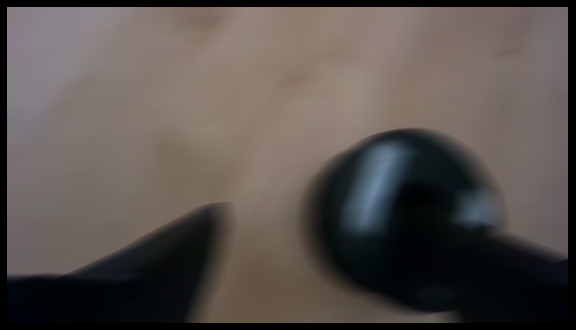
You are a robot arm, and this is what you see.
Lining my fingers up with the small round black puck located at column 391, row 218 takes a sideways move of 26 millimetres right.
